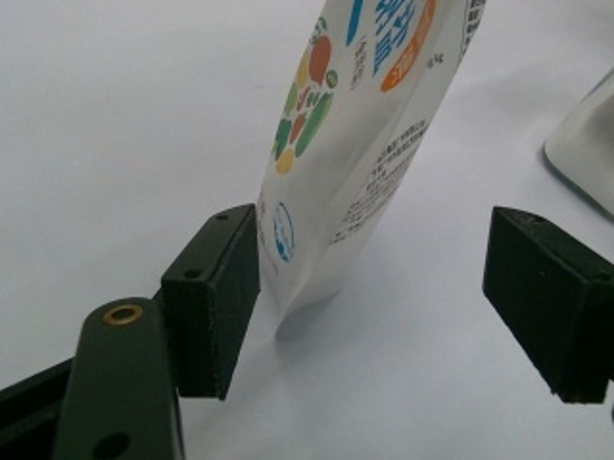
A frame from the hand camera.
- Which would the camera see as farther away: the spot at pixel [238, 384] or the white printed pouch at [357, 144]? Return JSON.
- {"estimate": "spot at pixel [238, 384]"}
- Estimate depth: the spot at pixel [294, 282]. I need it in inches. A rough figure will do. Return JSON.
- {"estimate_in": 5}
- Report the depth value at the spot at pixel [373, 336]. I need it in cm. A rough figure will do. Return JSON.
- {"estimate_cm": 16}
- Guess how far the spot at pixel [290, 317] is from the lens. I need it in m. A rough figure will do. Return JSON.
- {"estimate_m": 0.16}
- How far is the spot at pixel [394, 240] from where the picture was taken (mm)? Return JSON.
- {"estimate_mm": 188}
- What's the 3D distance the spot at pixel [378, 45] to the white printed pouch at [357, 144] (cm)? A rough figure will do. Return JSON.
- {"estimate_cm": 2}
